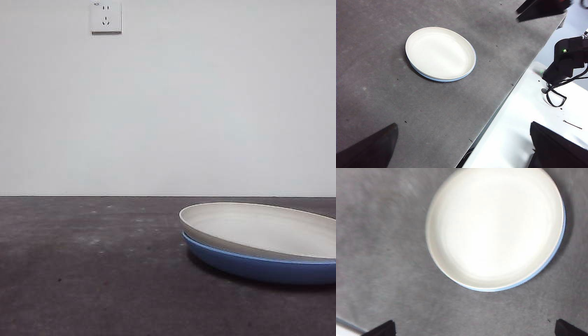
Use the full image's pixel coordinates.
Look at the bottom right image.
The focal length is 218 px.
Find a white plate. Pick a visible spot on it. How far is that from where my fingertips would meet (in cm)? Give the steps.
Where the fingertips would meet: at (476, 326), depth ≈ 12.3 cm
White plate: at (495, 222), depth ≈ 34.2 cm
Forward = object depth − fingertip depth = 34.2 − 12.3 = 21.9 cm
Right of the fingertips ≈ 3.0 cm
Down from the fingertips ≈ -11.1 cm
Straight-line distance = √(forward² + right² + down²) = √(21.9² + 3.0² + (-11.1)²) = 24.7 cm
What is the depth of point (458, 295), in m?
0.342
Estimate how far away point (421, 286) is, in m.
0.371
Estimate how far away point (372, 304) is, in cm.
40.2
